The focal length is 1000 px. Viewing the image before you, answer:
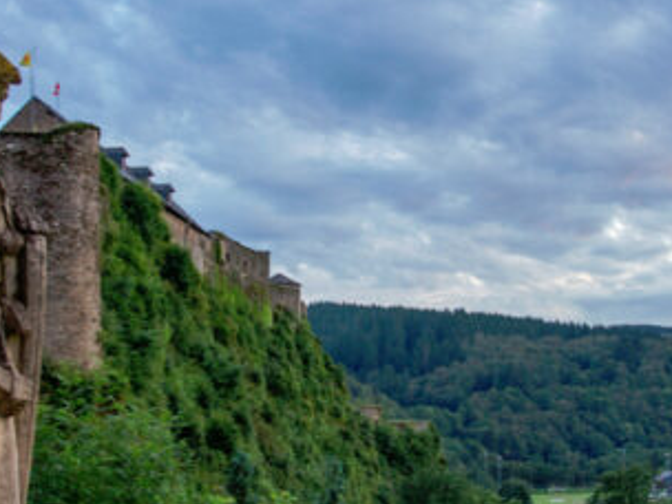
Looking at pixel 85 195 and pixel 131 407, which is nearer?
pixel 131 407

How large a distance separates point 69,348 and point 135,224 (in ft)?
32.4

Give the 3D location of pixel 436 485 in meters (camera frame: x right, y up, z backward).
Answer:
(3.93, -9.09, -39.11)

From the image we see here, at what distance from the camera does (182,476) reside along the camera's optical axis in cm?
1242

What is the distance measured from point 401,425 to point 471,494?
27.2m

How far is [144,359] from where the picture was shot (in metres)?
29.1

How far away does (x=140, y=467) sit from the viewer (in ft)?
37.3

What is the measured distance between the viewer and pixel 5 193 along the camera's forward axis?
555cm

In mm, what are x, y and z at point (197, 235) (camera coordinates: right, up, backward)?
(-5845, 702, -42745)

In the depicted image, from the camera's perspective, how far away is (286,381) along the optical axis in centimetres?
4554

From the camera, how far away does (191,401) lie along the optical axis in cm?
3114

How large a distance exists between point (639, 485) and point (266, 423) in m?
14.5

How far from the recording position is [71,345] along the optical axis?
25.6m

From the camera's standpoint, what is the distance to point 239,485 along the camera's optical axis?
29.7 m

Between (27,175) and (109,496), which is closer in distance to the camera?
(109,496)

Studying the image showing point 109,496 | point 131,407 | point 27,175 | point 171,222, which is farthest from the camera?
point 171,222

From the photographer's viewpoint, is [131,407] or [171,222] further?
[171,222]

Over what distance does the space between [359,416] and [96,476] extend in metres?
47.6

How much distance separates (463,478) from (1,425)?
37.1 m

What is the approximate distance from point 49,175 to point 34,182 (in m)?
0.41

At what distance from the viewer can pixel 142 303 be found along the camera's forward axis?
31.0 meters

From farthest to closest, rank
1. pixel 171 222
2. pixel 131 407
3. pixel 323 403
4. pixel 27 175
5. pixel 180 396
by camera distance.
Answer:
1. pixel 323 403
2. pixel 171 222
3. pixel 180 396
4. pixel 27 175
5. pixel 131 407

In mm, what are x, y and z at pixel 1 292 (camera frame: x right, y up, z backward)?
(-1825, -223, -5526)
